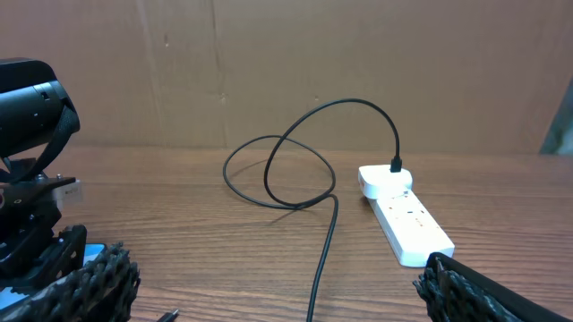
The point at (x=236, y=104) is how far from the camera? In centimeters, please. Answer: I'd say 60.8cm.
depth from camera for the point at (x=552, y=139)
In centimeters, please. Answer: The point at (x=552, y=139) sits about 58.6cm away.
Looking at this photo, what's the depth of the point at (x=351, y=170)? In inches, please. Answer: About 21.4in from the camera.
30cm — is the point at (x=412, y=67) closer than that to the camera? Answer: no
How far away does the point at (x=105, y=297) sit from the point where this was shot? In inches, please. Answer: I'd estimate 3.1in.
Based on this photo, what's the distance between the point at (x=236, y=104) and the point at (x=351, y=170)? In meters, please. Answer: About 0.270m, straight-line.
